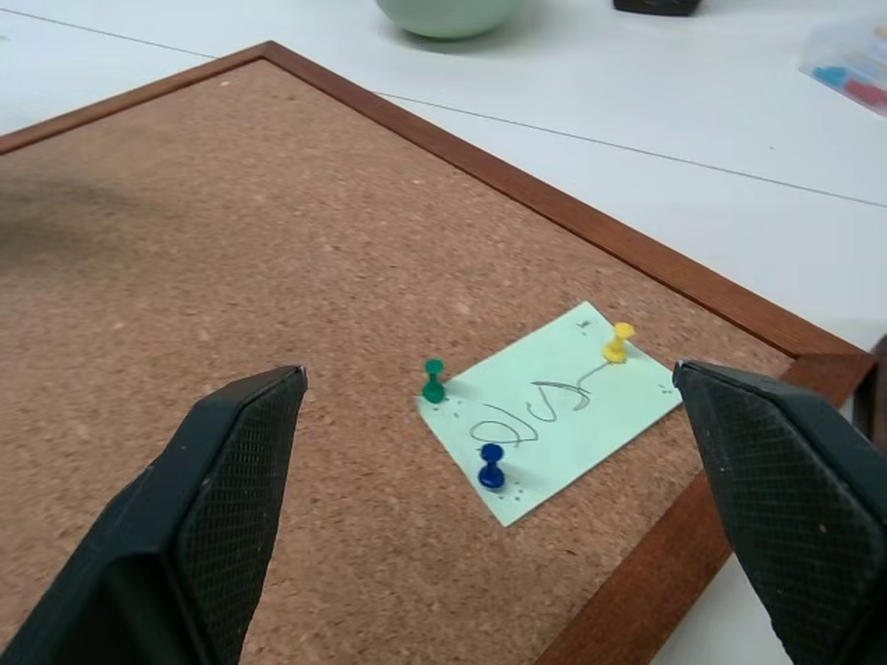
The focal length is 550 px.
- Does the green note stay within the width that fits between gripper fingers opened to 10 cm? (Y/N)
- Y.
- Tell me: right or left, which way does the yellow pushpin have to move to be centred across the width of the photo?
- Left.
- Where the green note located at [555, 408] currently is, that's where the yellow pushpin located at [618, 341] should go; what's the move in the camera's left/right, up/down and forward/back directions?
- 2.2 cm left, 2.1 cm down and 0.6 cm back.
